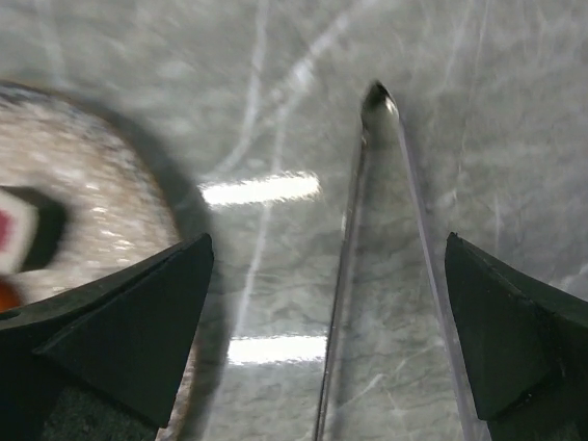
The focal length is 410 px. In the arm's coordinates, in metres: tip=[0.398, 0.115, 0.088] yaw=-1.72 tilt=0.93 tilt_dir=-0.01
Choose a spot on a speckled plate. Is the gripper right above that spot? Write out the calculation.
Speckled plate: at (58, 150)
Spot straight below the gripper: (356, 235)
Offset right in the image ≈ -0.174 m
Offset up in the image ≈ 0.050 m
Image right, in the arm's axes = (cos(yaw), sin(yaw)) = (cos(-1.72), sin(-1.72)) = (-0.149, -0.989)
Image up, in the arm's axes = (-sin(yaw), cos(yaw)) = (0.989, -0.149)
Move = offset right × image right + offset up × image up = -0.174 × (-0.149, -0.989) + 0.050 × (0.989, -0.149) = (0.075, 0.165) m
New position = tip + move = (0.398, 0.115) + (0.075, 0.165) = (0.473, 0.280) m
Distance to move = √(0.075² + 0.165²) = 0.181 m
Lined up (within 0.02 m)? 0.181 ≥ 0.02, so no
